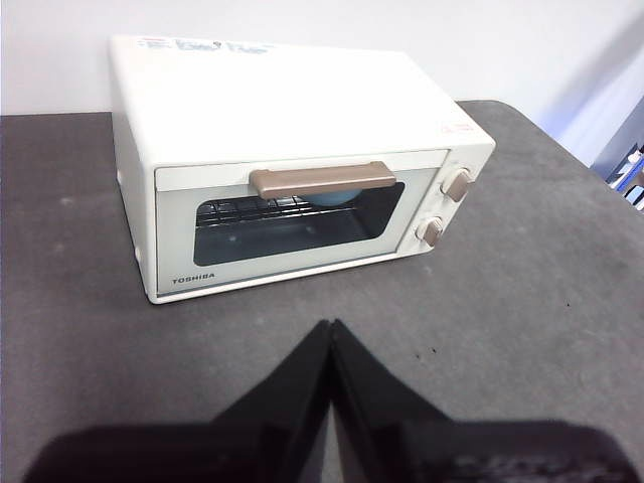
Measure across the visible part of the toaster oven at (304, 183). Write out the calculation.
True size ≈ 26.5 cm
Opposite edges: (300, 48), (307, 275)
Size in pixels = √((307 − 300)² + (275 − 48)²) = 227 px
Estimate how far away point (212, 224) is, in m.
0.46
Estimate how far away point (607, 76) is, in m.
1.27
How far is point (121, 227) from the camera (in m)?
0.55
